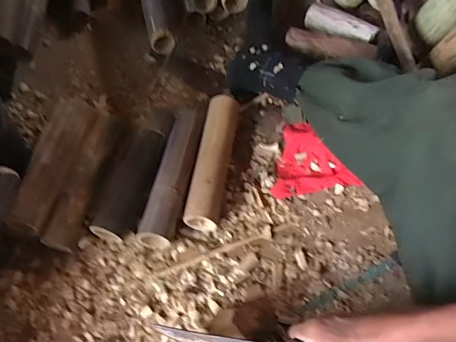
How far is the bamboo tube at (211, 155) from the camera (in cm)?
71.3
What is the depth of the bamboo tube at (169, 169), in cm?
70.8
